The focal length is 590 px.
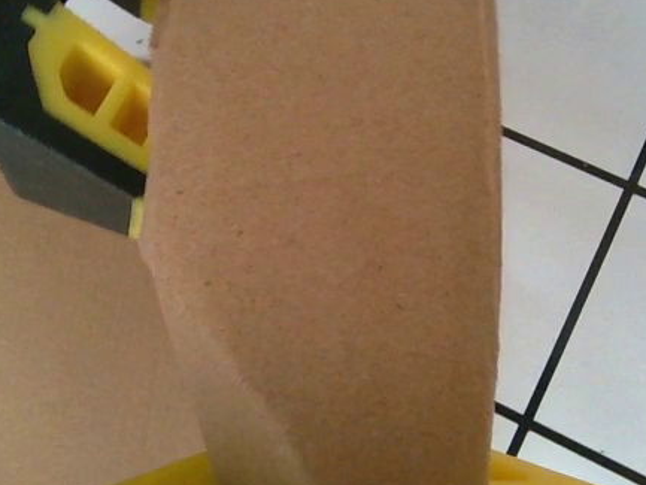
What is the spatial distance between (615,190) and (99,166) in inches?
7.74

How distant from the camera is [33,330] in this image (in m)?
0.237

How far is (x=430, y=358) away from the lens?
0.201 ft

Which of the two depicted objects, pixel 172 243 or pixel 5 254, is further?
pixel 5 254

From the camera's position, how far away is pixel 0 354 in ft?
0.776

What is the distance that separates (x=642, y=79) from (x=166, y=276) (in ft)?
0.778

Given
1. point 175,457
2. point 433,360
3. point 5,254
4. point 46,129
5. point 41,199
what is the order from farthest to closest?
point 5,254 > point 175,457 > point 41,199 > point 46,129 > point 433,360

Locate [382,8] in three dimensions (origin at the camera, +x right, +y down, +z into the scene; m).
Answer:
(0.007, -0.027, 0.068)

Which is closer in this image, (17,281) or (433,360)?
(433,360)

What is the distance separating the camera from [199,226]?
0.065 m

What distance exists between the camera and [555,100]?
23.9cm

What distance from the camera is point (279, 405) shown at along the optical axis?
0.204ft

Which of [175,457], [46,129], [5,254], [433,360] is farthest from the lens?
[5,254]

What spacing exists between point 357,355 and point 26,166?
0.092 m

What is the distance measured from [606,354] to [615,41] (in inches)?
5.03

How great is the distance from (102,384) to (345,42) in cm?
20.3

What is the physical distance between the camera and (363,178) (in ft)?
0.211

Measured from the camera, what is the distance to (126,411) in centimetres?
22.8

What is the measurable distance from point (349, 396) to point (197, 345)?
0.017 metres

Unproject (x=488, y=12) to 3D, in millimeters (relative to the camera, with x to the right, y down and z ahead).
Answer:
(19, -26, 68)

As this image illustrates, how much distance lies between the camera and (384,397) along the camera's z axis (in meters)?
0.061

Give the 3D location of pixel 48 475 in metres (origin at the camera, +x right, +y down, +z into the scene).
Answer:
(-0.106, 0.090, 0.225)

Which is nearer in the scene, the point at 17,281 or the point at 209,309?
the point at 209,309
